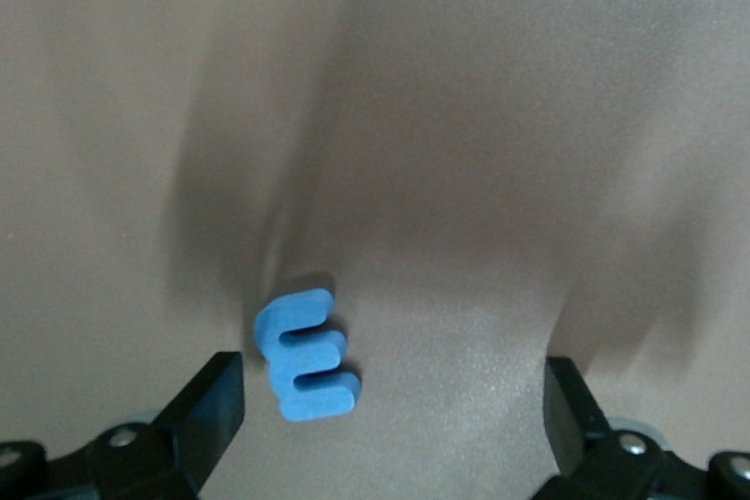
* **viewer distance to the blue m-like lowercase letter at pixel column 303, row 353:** 5.8 inches
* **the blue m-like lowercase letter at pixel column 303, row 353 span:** 1.5 inches
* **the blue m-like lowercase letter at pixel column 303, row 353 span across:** 0.9 inches
